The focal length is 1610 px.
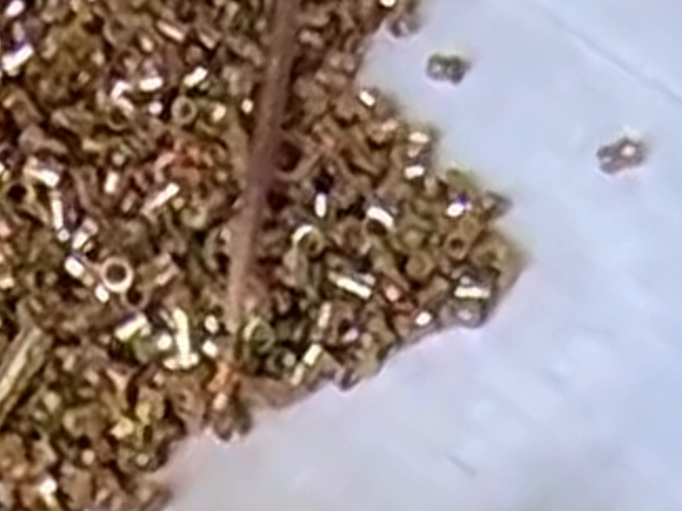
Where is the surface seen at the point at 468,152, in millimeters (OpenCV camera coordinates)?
(41, -34, 529)

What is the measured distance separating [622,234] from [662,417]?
0.074 m

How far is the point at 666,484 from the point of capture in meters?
0.437

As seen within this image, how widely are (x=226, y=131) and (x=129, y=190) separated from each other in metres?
0.038

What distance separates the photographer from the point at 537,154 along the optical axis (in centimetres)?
52.8

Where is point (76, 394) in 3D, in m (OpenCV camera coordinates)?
(-0.075, 0.039, 0.451)

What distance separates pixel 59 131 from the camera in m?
0.478

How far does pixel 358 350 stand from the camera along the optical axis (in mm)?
471

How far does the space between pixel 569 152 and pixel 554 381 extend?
94 millimetres

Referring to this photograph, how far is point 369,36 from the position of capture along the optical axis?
561 millimetres

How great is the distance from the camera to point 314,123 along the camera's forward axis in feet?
1.694

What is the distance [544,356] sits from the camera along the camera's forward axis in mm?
474

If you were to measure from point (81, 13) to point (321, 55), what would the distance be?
0.088 m

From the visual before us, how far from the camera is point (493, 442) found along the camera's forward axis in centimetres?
45.7

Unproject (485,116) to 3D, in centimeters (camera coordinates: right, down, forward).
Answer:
(4.7, -4.6, 53.8)

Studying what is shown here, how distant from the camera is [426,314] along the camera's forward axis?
48.1 centimetres
